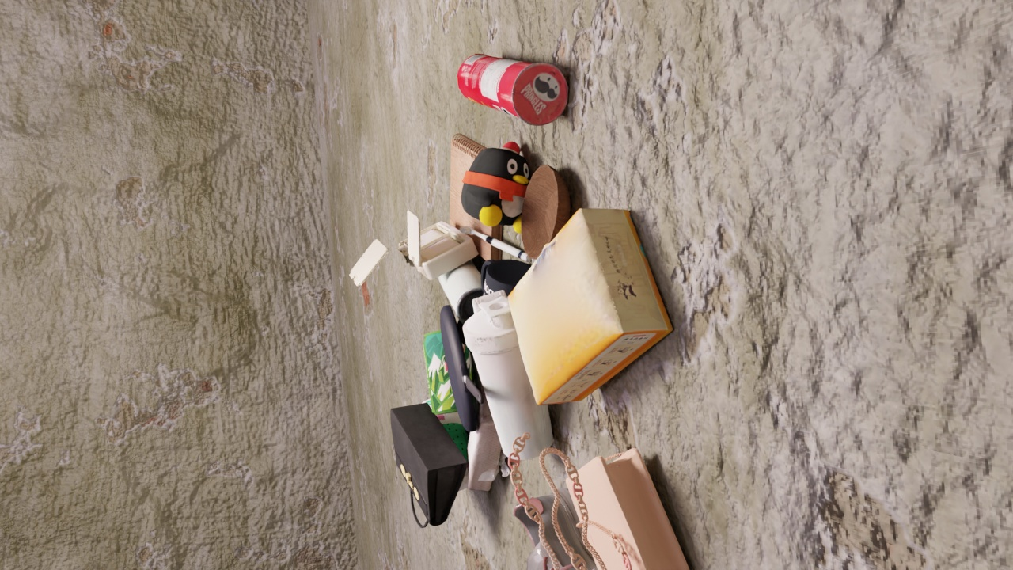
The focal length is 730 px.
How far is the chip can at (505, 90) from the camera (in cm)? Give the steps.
Edges: (457, 82), (568, 97)
Actual span across the line of sight ≈ 14.7 cm
Apparent span = sqrt((568 - 457)^2 + (97 - 82)^2) = 112 px
Depth = focal length * actual span / apparent span = 730 * 14.7 / 112 = 95.8 cm
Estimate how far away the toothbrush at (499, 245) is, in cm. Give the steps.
Edges: (461, 227), (532, 261)
Actual span across the line of sight ≈ 11.7 cm
Apparent span = sqrt((532 - 461)^2 + (261 - 227)^2) = 79 px
Depth = focal length * actual span / apparent span = 730 * 11.7 / 79 = 108.1 cm
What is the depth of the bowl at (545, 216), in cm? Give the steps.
Edges: (548, 165), (531, 257)
Actual span across the line of sight ≈ 11.6 cm
Apparent span = sqrt((548 - 531)^2 + (257 - 165)^2) = 94 px
Depth = focal length * actual span / apparent span = 730 * 11.6 / 94 = 90.1 cm
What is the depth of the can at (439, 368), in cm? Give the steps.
Edges: (427, 333), (444, 414)
Actual span across the line of sight ≈ 14.9 cm
Apparent span = sqrt((444 - 427)^2 + (414 - 333)^2) = 83 px
Depth = focal length * actual span / apparent span = 730 * 14.9 / 83 = 131.0 cm
